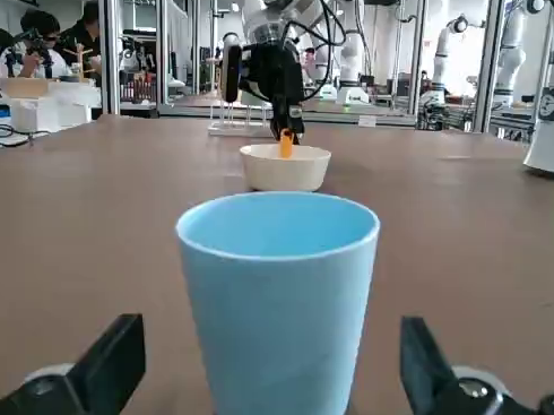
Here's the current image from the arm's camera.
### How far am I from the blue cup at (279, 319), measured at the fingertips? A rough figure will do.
0.01 m

